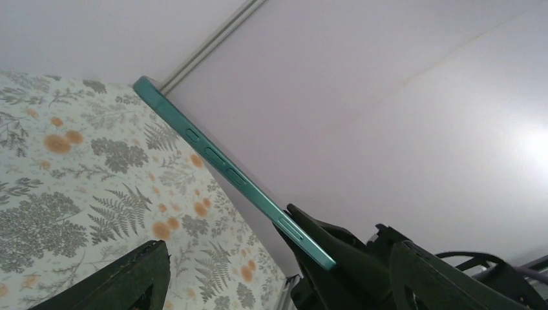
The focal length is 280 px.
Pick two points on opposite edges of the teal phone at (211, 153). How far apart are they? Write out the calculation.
True span: about 14.5 cm
Edges: (137, 80), (329, 269)
Apparent span = sqrt((329 - 137)^2 + (269 - 80)^2) = 269 px
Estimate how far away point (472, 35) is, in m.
0.679
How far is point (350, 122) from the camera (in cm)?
77.9
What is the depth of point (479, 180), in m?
0.723
